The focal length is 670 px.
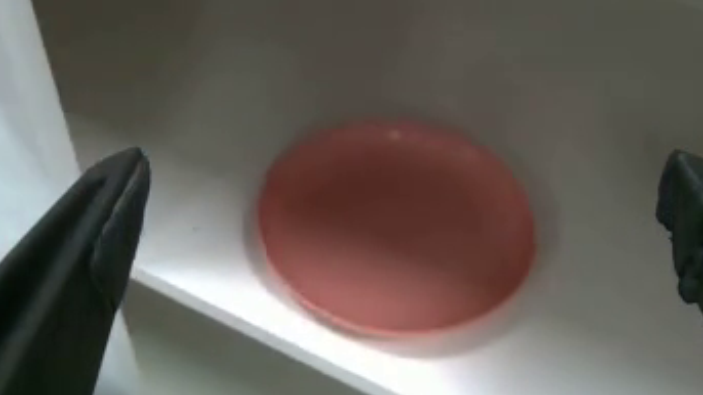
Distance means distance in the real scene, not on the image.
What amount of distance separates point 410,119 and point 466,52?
85 mm

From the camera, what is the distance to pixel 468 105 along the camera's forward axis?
437 mm

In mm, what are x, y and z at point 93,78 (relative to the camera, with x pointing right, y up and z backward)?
(-170, 78, -444)

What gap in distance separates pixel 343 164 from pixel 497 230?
0.096m

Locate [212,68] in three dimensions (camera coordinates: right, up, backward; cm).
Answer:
(-9.3, 8.6, -45.1)

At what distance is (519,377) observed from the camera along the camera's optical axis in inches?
12.98

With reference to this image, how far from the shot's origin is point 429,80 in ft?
1.478

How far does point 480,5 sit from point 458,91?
0.309 feet

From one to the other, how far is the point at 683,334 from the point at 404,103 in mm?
212

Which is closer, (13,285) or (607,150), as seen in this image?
(13,285)

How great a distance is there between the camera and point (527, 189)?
39.8 centimetres

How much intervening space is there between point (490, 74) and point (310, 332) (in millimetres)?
225

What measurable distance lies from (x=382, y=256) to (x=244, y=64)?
18.1 cm

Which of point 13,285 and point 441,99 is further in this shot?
point 441,99

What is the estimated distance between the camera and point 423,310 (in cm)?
33.5

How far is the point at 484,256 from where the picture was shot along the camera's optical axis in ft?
1.161

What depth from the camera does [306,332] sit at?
13.47 inches

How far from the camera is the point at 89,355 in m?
0.095

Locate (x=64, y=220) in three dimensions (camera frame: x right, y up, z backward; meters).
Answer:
(-0.042, -0.003, -0.099)

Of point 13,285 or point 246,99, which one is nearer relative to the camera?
point 13,285

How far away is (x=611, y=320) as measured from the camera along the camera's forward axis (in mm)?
348
